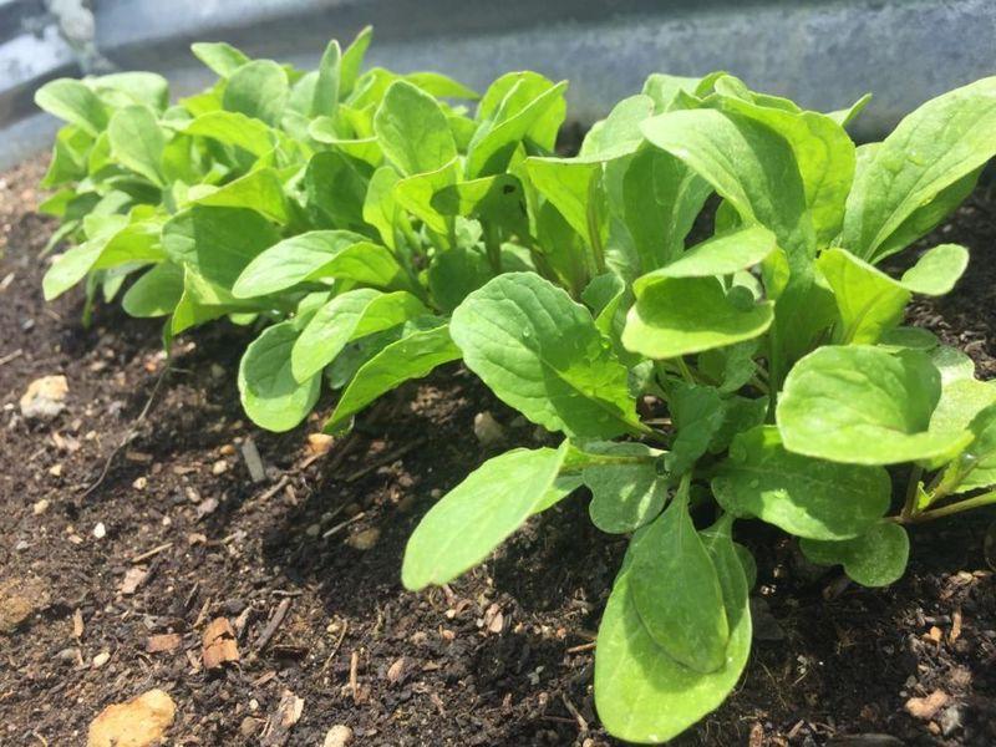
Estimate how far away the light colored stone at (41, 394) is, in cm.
36.3
